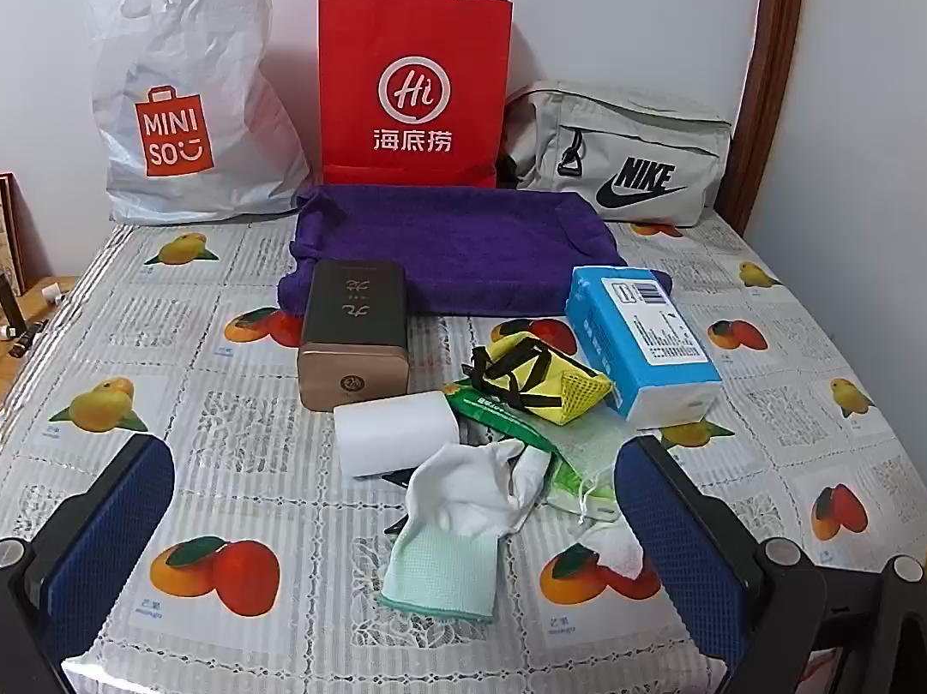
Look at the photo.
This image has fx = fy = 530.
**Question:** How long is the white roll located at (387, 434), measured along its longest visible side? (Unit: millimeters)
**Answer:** It's about 81 millimeters long.

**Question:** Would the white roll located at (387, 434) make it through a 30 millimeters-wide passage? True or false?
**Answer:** false

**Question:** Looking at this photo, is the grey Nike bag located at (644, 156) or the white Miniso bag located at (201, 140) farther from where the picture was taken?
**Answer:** Looks like the grey Nike bag.

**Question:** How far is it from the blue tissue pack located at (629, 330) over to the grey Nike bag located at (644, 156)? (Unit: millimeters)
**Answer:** It comes to 347 millimeters.

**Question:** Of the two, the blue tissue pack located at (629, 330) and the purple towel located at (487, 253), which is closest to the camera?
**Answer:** That's the blue tissue pack.

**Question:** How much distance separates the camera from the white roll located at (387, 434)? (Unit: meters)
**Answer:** Close to 0.336 meters.

